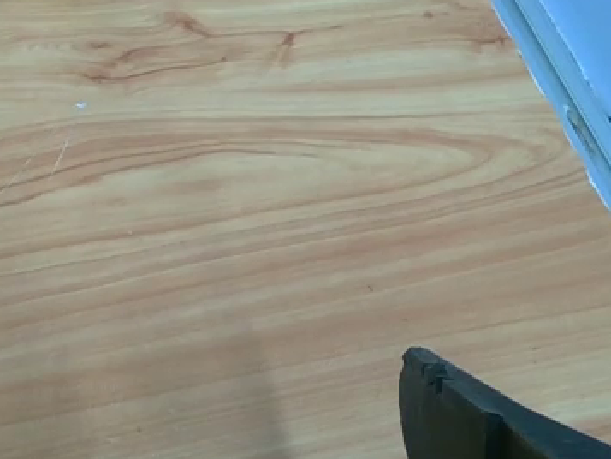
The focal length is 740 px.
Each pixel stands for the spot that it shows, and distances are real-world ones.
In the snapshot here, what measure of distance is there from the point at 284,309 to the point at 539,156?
130 millimetres

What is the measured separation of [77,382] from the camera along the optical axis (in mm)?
201

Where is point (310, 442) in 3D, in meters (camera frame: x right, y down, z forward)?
(0.001, 0.062, 0.214)

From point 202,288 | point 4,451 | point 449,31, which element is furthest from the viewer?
point 449,31

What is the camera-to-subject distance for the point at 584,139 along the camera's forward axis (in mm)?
386

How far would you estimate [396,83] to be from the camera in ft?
0.98

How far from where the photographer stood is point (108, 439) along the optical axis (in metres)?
0.20

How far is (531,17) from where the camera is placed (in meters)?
0.41

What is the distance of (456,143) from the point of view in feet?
0.96

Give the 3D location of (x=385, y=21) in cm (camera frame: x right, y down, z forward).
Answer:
(3.2, -8.6, 31.6)

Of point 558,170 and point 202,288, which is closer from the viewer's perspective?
point 202,288

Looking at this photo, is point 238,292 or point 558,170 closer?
point 238,292

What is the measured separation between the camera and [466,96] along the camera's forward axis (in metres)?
0.31

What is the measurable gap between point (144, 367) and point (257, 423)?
3.7cm

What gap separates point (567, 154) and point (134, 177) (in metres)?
0.17

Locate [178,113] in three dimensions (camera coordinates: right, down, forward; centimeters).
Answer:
(-4.6, -4.1, 26.0)

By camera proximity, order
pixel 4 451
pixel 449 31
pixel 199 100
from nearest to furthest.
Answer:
pixel 4 451, pixel 199 100, pixel 449 31

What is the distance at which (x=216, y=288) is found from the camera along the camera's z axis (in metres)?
0.23

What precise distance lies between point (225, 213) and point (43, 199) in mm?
59

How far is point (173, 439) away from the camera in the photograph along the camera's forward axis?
20.2 cm
